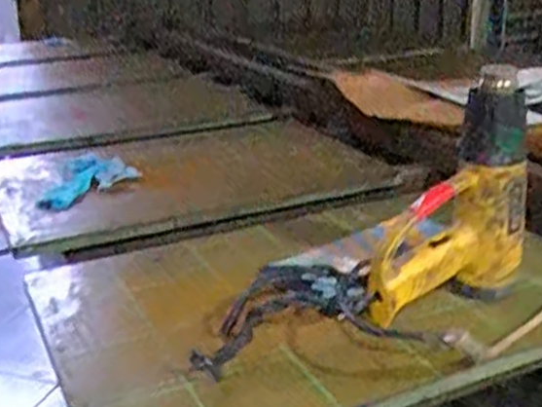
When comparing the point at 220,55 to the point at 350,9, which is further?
the point at 350,9

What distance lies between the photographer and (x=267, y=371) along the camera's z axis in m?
0.72

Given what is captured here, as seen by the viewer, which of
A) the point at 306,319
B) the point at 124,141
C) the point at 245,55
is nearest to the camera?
the point at 306,319

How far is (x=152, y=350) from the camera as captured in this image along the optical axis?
2.703 ft

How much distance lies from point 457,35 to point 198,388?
1.51 metres

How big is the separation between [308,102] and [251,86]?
18.7cm

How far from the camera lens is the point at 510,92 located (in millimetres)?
758

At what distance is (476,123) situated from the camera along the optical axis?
2.551 ft

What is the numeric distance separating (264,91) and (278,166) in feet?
0.63

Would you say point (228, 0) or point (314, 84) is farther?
point (314, 84)

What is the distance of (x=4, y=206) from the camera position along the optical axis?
47.87 inches

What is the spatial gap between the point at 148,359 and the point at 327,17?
117.8 cm

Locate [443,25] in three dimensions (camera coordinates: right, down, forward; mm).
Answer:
(454, -468, 1942)

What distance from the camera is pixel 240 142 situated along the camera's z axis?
1.58 m

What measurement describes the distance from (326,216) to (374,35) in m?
0.81

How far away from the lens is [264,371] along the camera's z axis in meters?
0.72

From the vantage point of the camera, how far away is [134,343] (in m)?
0.82

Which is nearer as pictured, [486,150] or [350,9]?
[486,150]

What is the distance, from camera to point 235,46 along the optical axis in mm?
1629

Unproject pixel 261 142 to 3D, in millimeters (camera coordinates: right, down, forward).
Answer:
(-21, -132, 1611)

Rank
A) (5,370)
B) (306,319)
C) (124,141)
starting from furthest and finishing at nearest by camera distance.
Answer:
(5,370) → (124,141) → (306,319)

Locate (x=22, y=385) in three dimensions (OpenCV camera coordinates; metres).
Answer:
(-0.852, 0.624, 2.573)

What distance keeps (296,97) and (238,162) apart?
289 millimetres
